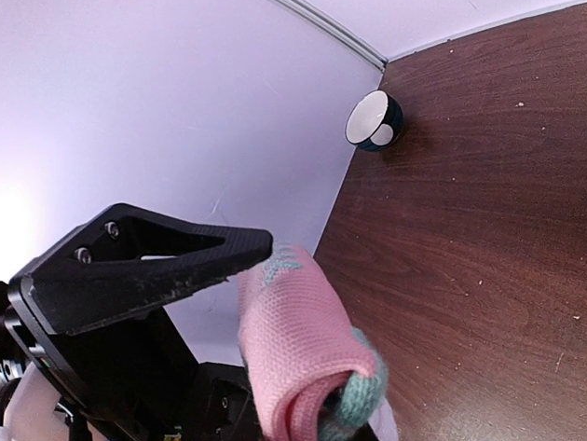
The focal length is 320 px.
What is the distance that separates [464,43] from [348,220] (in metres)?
0.395

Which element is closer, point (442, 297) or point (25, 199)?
point (442, 297)

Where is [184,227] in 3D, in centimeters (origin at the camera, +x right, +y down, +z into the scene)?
(-3.9, 0.3, 10.9)

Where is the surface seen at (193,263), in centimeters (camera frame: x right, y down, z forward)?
(-2.9, 1.2, 8.8)

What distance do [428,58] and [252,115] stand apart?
1.215 feet

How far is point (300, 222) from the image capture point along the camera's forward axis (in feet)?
2.244

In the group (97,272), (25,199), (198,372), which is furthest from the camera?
(25,199)

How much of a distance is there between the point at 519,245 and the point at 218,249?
1.061 ft

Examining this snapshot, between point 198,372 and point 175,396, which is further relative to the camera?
point 198,372

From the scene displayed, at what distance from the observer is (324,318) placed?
7.7cm

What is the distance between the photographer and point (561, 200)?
0.807 feet

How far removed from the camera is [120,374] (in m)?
0.106

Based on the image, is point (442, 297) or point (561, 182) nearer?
point (561, 182)

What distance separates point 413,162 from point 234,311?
469 mm

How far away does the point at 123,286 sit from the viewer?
8.1cm

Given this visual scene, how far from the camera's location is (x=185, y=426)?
0.408 feet

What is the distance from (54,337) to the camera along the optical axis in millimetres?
80

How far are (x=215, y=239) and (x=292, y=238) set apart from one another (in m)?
0.582

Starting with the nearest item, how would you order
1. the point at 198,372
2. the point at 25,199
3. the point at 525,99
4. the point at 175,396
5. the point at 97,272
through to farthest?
the point at 97,272 < the point at 175,396 < the point at 198,372 < the point at 525,99 < the point at 25,199

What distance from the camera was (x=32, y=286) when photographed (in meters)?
0.070

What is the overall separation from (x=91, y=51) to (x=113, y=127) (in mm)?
164

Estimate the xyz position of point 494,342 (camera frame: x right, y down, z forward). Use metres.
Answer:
(0.207, 0.127, 0.265)

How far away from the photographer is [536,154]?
28.7 cm
